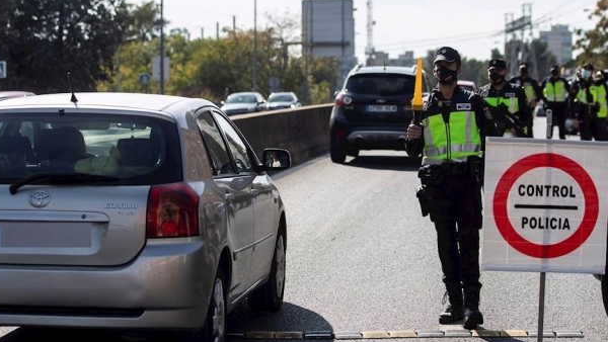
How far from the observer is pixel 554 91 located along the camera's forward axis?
81.0ft

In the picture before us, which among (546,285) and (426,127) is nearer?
(426,127)

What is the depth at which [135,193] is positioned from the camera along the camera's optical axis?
20.8ft

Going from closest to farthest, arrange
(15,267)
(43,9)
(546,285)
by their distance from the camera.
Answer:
1. (15,267)
2. (546,285)
3. (43,9)

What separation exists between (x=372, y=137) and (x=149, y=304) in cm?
1672

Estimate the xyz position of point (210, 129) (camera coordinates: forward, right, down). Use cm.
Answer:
(752, -55, -25)

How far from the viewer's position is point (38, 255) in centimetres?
629

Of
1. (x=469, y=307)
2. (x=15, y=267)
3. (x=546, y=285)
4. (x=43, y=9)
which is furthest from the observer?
(x=43, y=9)

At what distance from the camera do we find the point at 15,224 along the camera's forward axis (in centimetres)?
634

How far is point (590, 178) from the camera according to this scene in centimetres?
627

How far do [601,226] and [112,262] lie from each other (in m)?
2.41

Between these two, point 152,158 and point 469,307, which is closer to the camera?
point 152,158

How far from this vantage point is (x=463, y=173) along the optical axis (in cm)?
812

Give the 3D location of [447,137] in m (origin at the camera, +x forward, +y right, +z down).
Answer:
(8.19, 0.92, -0.22)

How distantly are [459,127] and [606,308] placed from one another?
1492mm

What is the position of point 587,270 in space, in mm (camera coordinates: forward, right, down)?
(6251, 1386, 488)

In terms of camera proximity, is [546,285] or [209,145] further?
[546,285]

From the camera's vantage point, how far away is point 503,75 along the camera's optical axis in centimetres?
1342

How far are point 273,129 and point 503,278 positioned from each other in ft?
45.1

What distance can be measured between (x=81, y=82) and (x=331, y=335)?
209 feet

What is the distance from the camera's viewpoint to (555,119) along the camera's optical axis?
26019mm

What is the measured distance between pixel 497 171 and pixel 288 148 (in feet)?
62.3

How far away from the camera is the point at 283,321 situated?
8312mm
